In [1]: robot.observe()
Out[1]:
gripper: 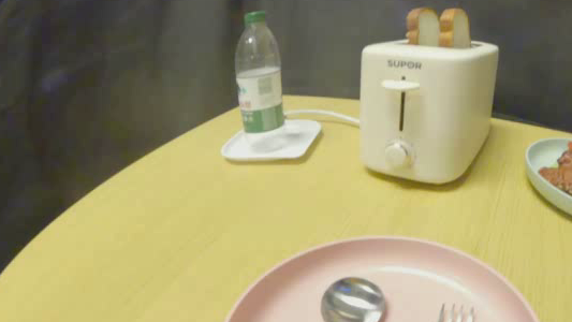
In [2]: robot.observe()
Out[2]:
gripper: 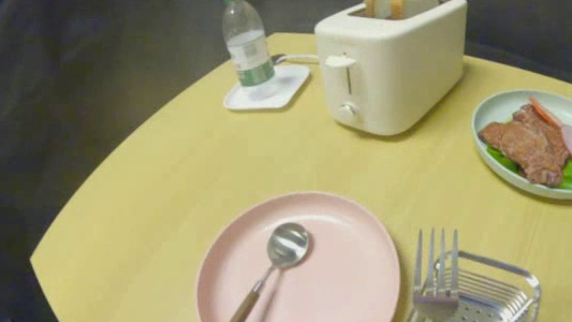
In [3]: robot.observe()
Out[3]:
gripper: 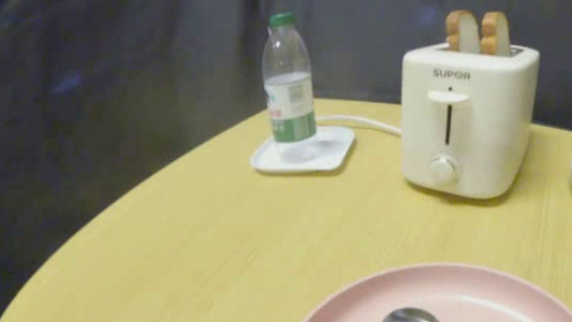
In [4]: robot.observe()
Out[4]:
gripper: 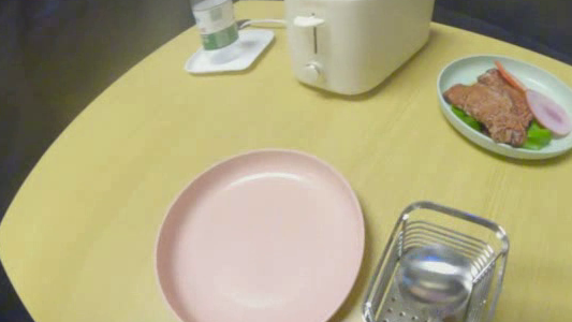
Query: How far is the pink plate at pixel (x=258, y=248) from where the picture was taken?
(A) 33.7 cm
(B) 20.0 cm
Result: (A)
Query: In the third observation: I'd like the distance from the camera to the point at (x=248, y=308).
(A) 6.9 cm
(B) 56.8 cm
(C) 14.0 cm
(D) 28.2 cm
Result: (D)
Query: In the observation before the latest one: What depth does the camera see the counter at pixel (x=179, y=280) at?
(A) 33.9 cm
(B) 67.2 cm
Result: (A)
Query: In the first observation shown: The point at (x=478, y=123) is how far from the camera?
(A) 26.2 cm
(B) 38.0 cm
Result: (B)
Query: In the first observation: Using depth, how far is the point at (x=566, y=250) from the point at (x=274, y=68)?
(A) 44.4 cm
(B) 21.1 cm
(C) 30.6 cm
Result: (A)
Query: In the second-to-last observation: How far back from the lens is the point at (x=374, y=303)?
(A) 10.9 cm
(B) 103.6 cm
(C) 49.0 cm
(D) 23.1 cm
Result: (D)
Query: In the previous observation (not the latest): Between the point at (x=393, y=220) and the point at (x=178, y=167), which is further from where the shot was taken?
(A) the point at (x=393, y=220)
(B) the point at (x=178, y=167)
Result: (B)
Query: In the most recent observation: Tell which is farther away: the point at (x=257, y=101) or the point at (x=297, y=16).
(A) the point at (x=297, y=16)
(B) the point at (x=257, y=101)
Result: (B)
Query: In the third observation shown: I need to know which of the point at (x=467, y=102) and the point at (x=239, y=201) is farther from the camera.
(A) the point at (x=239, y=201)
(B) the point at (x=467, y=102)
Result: (A)
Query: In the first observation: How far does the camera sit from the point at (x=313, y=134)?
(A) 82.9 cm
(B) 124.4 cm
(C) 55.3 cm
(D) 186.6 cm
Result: (C)
